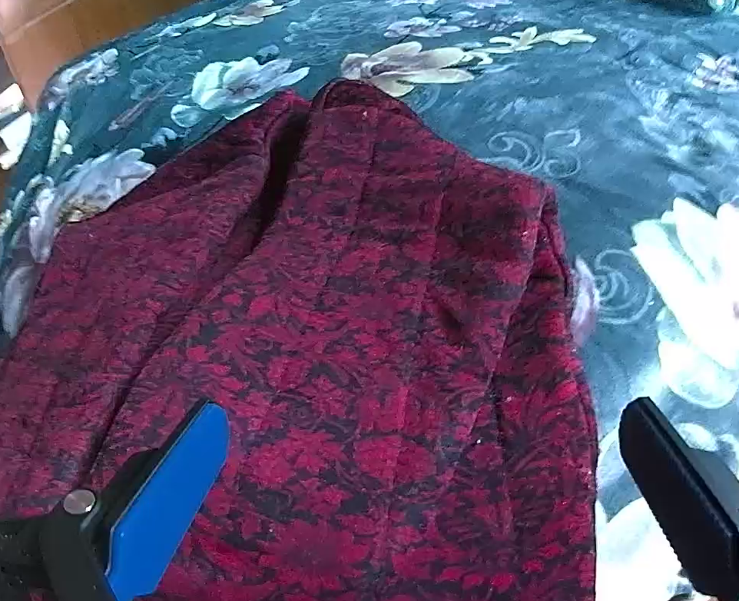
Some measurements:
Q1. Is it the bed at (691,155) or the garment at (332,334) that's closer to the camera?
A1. The garment

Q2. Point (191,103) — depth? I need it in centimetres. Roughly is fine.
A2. About 53 centimetres

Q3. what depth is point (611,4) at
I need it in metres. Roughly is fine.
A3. About 0.64 metres

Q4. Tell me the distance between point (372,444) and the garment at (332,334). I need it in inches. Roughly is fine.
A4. About 2 inches

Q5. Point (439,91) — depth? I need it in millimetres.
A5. About 437 millimetres

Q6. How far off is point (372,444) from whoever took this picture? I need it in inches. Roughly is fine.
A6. About 7 inches

